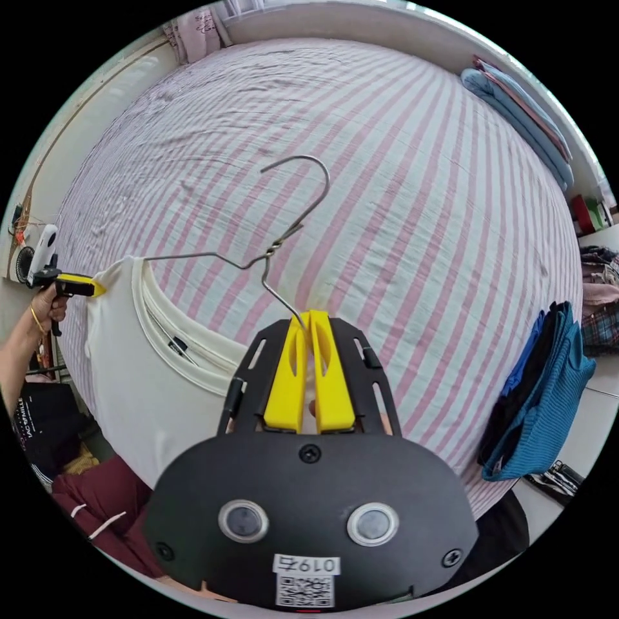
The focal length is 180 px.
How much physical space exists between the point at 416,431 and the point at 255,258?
26.4 centimetres

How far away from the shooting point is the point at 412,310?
0.544ft

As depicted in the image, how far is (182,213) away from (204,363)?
198 mm

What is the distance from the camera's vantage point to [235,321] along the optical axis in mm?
179

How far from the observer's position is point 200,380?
0.181 metres

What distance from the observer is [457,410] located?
15.7 centimetres

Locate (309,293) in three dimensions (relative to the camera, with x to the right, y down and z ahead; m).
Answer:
(-0.001, -0.020, 0.174)

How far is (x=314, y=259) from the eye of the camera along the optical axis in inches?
6.84

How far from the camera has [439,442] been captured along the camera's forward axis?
15.7 centimetres

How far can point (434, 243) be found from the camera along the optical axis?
0.163 meters

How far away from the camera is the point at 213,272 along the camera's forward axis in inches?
7.10

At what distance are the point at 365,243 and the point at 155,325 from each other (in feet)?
0.902

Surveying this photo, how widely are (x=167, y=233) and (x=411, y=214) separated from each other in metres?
0.309

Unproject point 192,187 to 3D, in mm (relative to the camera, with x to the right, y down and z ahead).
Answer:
(-165, -176, 183)

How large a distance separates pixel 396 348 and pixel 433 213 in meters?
0.161

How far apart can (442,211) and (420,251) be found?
0.224ft

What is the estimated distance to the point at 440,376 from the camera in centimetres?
16.1

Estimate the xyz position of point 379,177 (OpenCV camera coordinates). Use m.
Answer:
(0.080, -0.158, 0.166)
